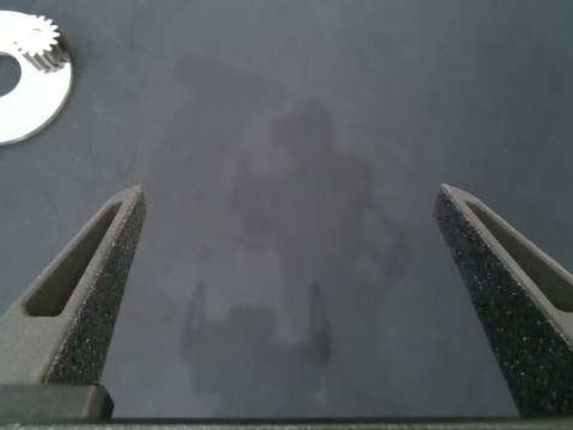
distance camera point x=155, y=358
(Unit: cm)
32.6
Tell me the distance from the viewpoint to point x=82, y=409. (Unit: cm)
5.9
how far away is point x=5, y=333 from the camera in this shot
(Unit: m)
0.069
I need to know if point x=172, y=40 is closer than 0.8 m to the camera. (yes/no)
Yes.
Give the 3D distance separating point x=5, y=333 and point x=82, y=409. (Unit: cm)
2.5
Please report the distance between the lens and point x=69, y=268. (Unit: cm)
8.7
